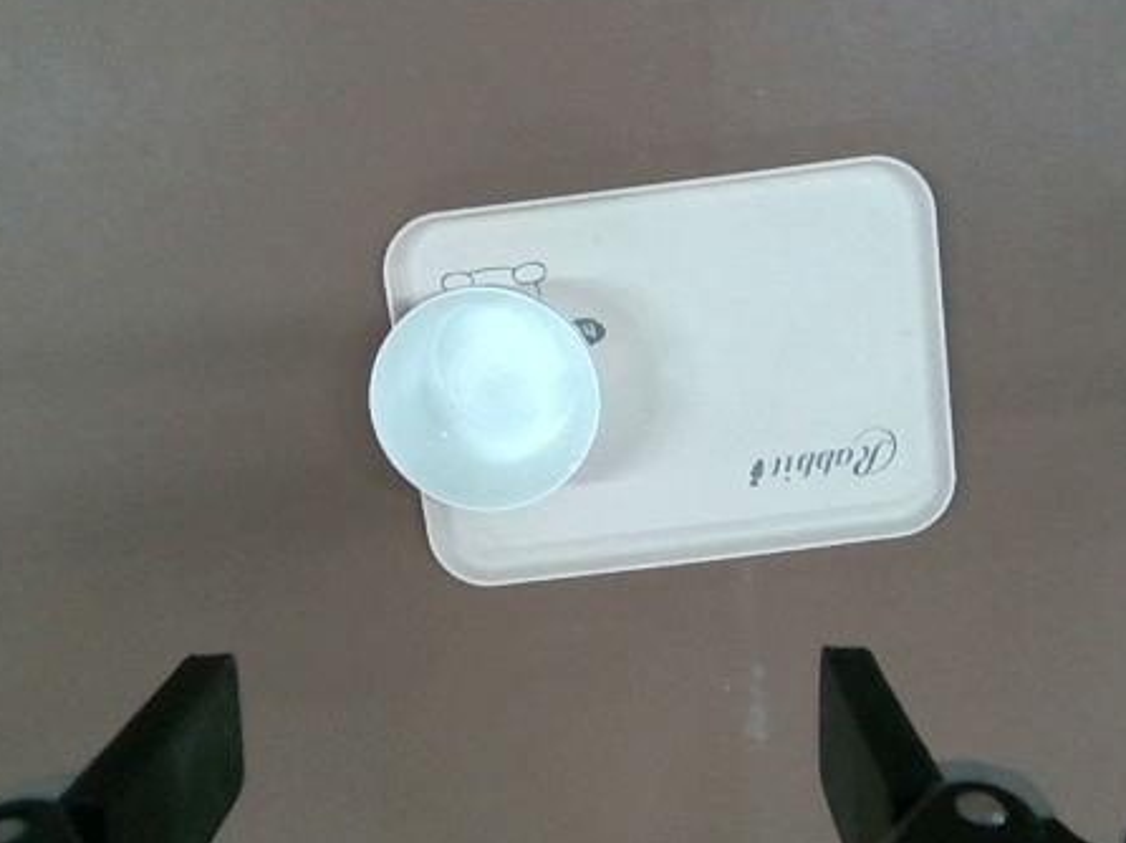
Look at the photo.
the white bowl near (483, 382) span across: 12 centimeters
distance camera to the white bowl near (483, 382): 54 centimeters
